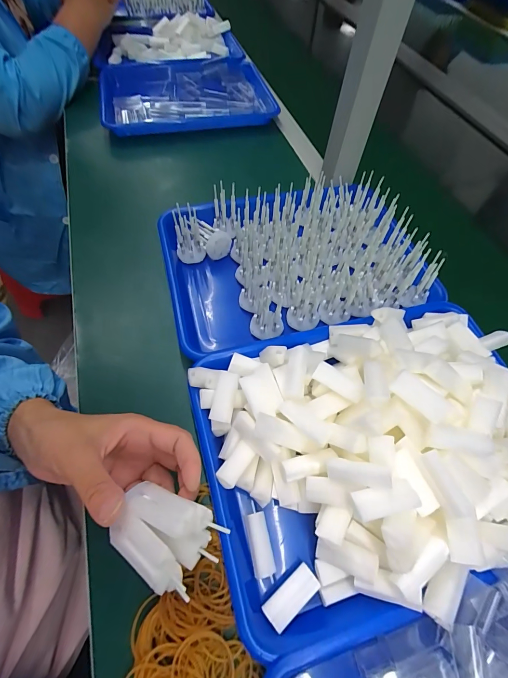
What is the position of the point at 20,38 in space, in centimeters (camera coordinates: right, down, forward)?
(-48.9, -62.8, 67.1)

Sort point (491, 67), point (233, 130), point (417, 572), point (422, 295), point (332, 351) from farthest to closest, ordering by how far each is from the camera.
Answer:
point (491, 67) → point (233, 130) → point (422, 295) → point (332, 351) → point (417, 572)

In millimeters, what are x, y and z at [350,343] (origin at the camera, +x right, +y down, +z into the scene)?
(94, 4, 314)

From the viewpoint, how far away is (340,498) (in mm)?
245

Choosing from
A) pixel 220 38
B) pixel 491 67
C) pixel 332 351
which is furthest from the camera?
pixel 491 67

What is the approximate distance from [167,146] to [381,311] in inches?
20.61

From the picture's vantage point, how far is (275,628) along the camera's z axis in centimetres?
23.9

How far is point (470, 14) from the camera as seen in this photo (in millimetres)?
1291

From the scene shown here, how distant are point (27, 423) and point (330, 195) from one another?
427mm

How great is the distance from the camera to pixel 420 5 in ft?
4.010

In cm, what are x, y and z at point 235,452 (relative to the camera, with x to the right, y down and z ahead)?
(-1.6, 9.7, 27.5)

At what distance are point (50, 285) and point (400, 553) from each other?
3.908 feet

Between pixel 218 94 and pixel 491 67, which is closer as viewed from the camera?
pixel 218 94

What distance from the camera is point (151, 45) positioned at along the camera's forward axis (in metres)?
0.796

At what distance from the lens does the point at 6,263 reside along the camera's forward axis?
0.974m

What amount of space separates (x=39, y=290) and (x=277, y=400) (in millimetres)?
1102

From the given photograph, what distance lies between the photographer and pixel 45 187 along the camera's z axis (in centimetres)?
81.3

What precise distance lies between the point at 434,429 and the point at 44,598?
1.193ft

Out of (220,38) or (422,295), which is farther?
(220,38)

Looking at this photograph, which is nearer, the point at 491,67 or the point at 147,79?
the point at 147,79

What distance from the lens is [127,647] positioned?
239 mm

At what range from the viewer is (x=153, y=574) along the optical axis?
183 mm

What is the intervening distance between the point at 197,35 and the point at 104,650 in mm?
1214
